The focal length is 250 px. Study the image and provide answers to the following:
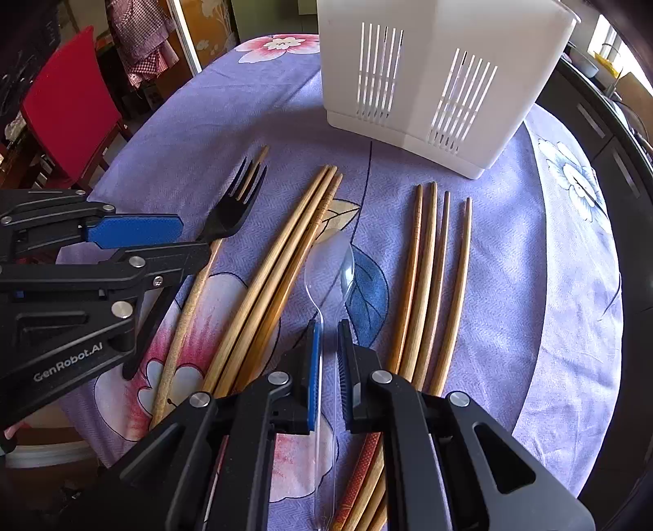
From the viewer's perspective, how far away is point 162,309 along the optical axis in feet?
0.421

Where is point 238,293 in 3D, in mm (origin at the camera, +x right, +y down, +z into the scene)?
(-49, 13, 138)

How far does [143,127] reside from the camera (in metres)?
0.207

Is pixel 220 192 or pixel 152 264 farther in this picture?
pixel 220 192

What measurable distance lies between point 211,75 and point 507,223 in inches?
14.79

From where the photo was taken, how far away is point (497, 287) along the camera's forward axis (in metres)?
0.134

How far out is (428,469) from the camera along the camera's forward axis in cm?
4.1

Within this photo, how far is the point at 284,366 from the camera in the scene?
0.294ft

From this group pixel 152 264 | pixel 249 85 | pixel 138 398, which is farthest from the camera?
pixel 249 85

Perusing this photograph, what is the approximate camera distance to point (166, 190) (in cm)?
16.5

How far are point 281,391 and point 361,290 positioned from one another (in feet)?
0.249

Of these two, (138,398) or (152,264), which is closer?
(152,264)

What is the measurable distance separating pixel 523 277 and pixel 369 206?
120 mm

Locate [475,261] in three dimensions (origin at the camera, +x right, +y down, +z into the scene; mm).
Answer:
(96, -5, 140)

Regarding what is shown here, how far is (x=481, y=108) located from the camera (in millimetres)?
104

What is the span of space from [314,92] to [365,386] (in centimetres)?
24.7

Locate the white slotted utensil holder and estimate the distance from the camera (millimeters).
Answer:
(429,74), 102 millimeters

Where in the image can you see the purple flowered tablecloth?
[551, 286]

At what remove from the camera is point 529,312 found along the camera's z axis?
0.127 m

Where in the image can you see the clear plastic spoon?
(332, 266)
